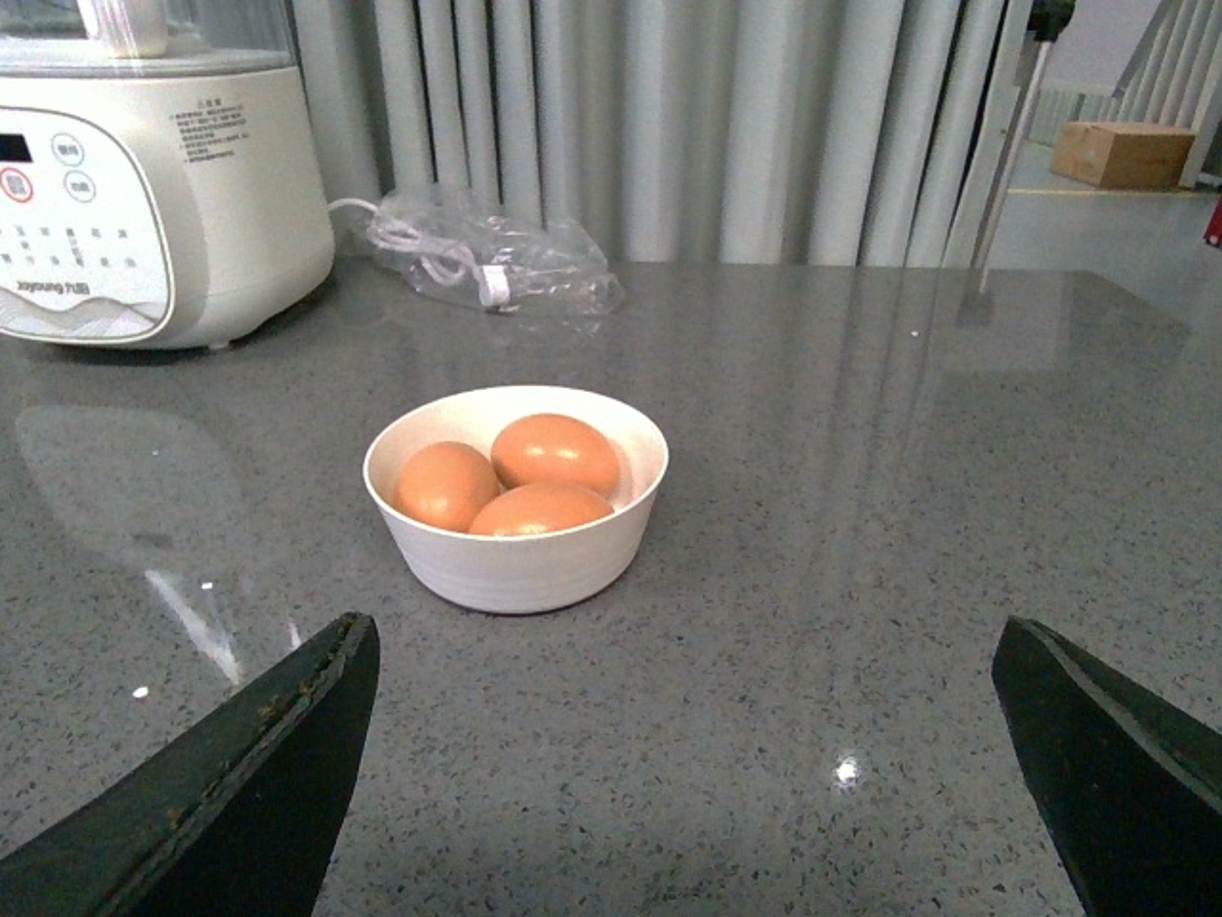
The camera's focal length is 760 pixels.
Question: How wide is the round white bowl, so I know how far to open the claw? I need it in centimeters. Roughly is fine.
Answer: 11 centimetres

Question: length the smooth orange-brown egg seen at (541, 507) please
I need it in centimeters. Roughly is fine.
Answer: 5 centimetres

Question: From the camera, how far is the round white bowl? I need it in centimeters. Roughly is fine.
Answer: 26 centimetres

